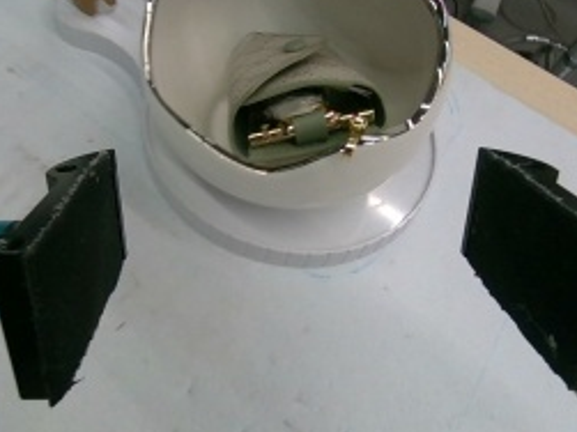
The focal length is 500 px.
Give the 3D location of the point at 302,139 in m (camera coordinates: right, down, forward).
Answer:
(0.005, -0.029, 0.190)

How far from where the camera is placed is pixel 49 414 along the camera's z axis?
0.195m

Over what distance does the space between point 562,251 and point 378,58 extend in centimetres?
15.3

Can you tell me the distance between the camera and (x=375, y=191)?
27.1 cm

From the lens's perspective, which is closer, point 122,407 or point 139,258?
point 122,407

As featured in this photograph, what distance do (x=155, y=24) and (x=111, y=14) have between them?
0.111 m

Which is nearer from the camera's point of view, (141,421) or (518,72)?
(141,421)

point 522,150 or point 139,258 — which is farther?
point 522,150

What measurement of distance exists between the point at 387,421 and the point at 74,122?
21.9 centimetres

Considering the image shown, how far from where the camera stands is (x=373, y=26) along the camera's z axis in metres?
0.219

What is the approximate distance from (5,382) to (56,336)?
15.2 cm

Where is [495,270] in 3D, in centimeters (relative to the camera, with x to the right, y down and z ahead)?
(4.2, 1.1, 10.5)

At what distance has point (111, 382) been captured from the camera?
0.206 metres

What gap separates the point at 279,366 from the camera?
22.6cm

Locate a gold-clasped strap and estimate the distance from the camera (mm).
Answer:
[311,129], 188 mm

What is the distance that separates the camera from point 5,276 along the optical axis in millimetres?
69

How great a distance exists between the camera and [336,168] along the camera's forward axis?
0.188m

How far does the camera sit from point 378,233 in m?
0.258
